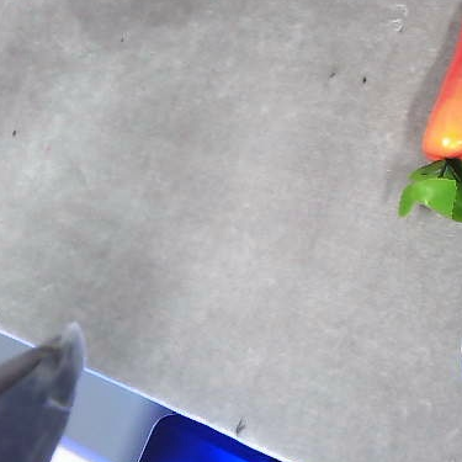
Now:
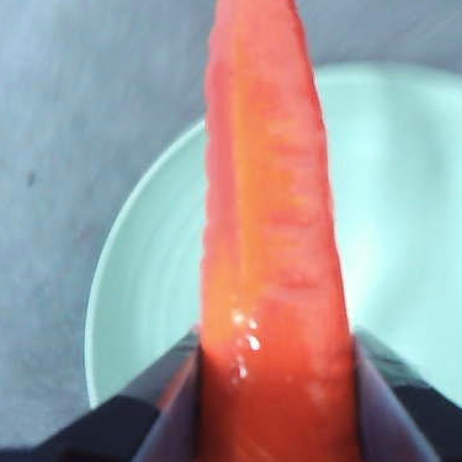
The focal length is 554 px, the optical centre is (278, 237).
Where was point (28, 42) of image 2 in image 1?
[0, 64]
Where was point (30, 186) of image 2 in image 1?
[18, 134]
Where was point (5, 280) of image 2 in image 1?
[16, 183]
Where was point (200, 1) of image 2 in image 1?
[87, 12]
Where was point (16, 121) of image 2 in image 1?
[3, 106]
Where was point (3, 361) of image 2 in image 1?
[24, 220]
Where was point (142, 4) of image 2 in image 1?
[57, 24]
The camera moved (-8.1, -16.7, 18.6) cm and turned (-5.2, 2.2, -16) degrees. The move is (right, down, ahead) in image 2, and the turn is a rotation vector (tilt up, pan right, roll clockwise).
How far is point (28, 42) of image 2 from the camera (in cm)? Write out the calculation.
Match in image 1: (0, 64)
Lens distortion: small
Without the rotation = (0, 64) rotated by (5.2, -2.2, 16) degrees = (31, -75)
Disparity in y = -75 - 42 = -117 px
Pixels from centre = -75 - 237 = -312 px
Depth = (focal length * move down - pixels from centre * move ahead) / disparity = (554 * (-16.7) - (-312) * 18.6) / (-117) = (-9251.8 - (-5803.2)) / (-117) = -3448.6 / (-117) = 29.5 cm
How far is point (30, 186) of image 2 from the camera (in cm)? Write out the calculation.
Match in image 1: (18, 134)
Lens distortion: small
Without the rotation = (18, 134) rotated by (5.2, -2.2, 16) degrees = (32, 5)
Disparity in y = 5 - 186 = -181 px
Pixels from centre = 5 - 237 = -232 px
Depth = (focal length * move down - pixels from centre * move ahead) / disparity = (554 * (-16.7) - (-232) * 18.6) / (-181) = (-9251.8 - (-4315.2)) / (-181) = -4936.6 / (-181) = 27.3 cm
